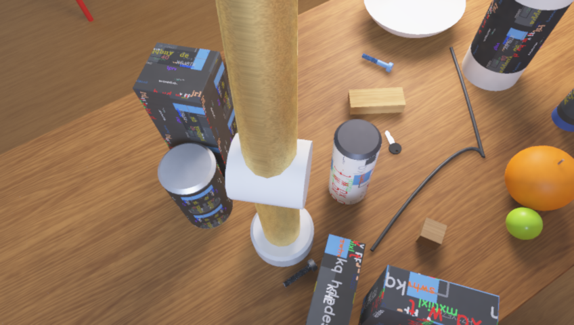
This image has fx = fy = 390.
nearer item, the bolt at (x=301, y=272) vs the surface at (x=341, y=282) = The surface at (x=341, y=282).
the can at (x=353, y=160) camera distance = 0.422 m.
the surface at (x=570, y=113) camera depth = 0.550 m.
the surface at (x=470, y=109) depth value = 0.594 m.
distance between the bolt at (x=301, y=272) and the surface at (x=470, y=109) = 0.357 m.
sensor-to-surface at (x=367, y=169) distance = 0.447 m.
camera-to-surface at (x=308, y=214) distance = 0.495 m.
